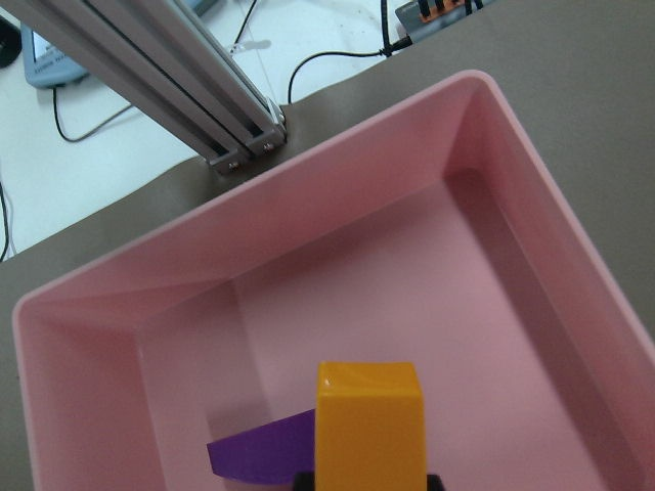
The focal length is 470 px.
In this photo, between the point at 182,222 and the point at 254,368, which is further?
the point at 254,368

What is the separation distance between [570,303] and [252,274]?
221 millimetres

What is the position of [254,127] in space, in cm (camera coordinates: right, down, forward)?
(-5.7, -8.9, 36.0)

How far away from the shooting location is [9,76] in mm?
696

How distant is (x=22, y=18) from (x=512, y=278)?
1.002 ft

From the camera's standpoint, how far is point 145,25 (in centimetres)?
24.9

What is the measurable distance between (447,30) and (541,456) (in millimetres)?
309

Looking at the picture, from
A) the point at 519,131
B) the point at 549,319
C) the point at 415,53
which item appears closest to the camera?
the point at 519,131

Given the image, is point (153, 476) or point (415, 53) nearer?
point (153, 476)

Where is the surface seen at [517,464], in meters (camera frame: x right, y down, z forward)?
(0.113, 0.132, 0.283)

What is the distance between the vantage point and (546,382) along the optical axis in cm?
28.9

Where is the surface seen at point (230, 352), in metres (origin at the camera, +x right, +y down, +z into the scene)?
(-0.074, 0.082, 0.357)

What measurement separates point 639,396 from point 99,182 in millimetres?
586

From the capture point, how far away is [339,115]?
1.245 feet

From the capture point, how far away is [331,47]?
0.527 m

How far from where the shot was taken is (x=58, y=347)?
1.046 feet

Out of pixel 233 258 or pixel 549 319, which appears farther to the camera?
pixel 233 258

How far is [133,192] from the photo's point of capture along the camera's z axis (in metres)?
0.427

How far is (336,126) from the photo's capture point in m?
0.378

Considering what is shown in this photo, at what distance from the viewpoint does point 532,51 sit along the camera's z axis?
34.4 centimetres

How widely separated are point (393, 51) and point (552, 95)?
0.635 ft

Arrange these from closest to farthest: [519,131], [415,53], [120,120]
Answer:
[519,131] < [415,53] < [120,120]

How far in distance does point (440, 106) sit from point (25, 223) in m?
0.580
